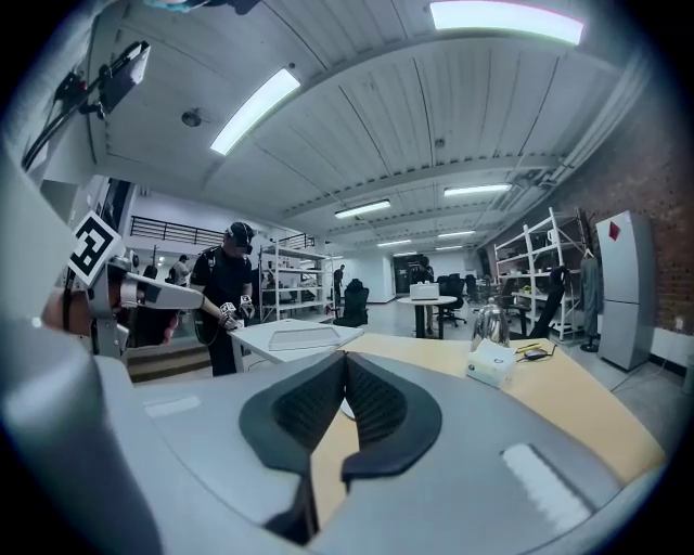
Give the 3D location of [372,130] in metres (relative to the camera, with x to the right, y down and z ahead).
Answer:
(0.295, -1.708, 1.624)

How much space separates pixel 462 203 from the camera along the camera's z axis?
3.374m

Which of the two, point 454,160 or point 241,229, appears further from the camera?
point 454,160

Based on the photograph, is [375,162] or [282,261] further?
[282,261]

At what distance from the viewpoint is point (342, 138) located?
1.748 m

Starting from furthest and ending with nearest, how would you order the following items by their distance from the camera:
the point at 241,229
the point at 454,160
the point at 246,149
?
1. the point at 454,160
2. the point at 246,149
3. the point at 241,229

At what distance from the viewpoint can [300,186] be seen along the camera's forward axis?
2.796 metres

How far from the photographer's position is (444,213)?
149.30 inches

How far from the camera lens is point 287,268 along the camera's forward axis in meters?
3.312

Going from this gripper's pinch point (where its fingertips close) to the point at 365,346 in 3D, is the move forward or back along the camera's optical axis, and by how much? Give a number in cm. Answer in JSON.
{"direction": "forward", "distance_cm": 68.1}

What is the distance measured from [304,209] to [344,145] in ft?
6.075

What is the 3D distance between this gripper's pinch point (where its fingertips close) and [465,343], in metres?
0.853

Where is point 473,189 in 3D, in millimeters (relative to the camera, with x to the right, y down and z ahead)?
(2040, -1344, 2136)

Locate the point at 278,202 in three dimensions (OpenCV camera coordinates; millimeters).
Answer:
(-1510, -1501, 3250)

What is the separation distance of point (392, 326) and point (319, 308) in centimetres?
224.1

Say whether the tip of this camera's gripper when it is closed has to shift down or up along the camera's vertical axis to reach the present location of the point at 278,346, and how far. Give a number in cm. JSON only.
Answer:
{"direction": "down", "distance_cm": 31.2}

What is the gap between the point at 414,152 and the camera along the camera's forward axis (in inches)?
77.19

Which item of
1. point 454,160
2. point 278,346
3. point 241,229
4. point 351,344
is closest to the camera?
point 278,346

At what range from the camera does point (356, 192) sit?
2.857m

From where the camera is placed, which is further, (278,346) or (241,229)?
(241,229)

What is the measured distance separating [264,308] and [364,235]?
3769 millimetres

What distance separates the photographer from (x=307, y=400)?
0.233ft

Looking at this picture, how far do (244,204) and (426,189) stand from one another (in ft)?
12.134

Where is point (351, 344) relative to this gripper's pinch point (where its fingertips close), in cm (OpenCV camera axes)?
(2.7, 33.2, 72.3)

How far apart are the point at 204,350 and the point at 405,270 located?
578.9 cm

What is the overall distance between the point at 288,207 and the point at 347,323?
2840 millimetres

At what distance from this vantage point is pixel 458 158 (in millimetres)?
1959
